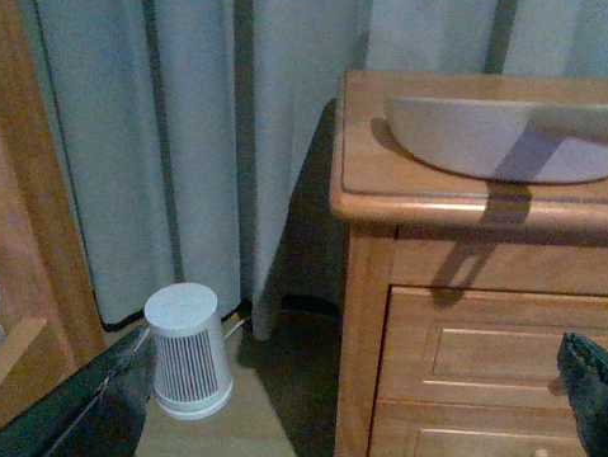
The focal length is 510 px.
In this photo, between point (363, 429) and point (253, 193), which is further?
point (253, 193)

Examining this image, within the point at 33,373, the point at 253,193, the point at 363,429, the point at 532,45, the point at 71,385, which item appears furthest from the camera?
the point at 253,193

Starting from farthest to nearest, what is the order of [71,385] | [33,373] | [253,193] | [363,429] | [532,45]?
[253,193], [532,45], [363,429], [33,373], [71,385]

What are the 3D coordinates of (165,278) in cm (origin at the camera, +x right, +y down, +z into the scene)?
(-25.8, 9.4, 94.9)

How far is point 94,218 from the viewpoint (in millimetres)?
830

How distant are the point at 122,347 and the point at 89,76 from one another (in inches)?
28.63

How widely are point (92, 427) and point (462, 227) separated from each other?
35.1 centimetres

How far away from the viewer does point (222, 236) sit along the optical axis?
33.55 inches

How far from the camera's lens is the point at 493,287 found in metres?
0.42

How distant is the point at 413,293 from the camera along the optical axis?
1.432ft

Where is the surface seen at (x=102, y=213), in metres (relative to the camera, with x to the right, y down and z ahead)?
(-0.328, -0.023, 0.827)

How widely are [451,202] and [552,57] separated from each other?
16.76 inches

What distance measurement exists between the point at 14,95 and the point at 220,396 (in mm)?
593

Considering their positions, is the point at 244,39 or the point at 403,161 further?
the point at 244,39

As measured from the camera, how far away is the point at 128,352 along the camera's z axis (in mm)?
89

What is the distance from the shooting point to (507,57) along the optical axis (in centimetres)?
68.8

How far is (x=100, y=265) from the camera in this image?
873mm

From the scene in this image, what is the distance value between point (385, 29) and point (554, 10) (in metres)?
0.21

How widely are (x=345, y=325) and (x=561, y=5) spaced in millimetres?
502

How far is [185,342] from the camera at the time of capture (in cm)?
72.5

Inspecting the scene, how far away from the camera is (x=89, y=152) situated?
0.77 m

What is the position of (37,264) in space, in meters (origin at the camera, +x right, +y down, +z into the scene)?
(-0.205, 0.028, 0.389)

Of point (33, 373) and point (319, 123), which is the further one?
point (319, 123)
